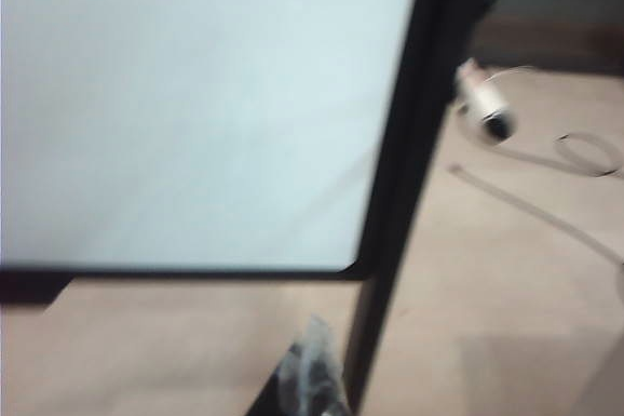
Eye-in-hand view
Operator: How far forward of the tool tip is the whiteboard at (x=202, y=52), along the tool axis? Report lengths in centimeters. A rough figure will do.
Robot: 21
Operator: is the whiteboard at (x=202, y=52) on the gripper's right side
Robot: No
